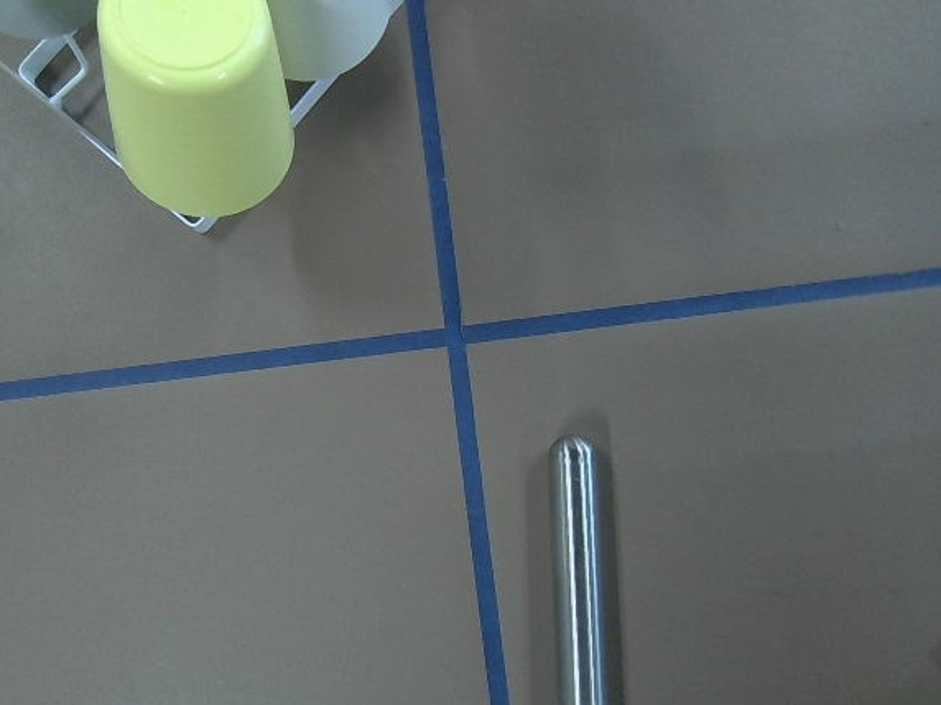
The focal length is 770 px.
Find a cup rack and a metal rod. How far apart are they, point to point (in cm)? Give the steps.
Cup rack: pixel (61, 73), depth ~ 41.6 cm
Metal rod: pixel (573, 459), depth ~ 38.6 cm
Offset in the image plane ~ 34.3 cm
Depth offset = 41.6 - 38.6 = 3.0 cm
Distance = sqrt(offset in the image plane**2 + depth offset**2) = sqrt(34.3**2 + 3.0**2) = 34.4 cm
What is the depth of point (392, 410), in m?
0.406
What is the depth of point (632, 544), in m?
0.399
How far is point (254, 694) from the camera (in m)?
0.405
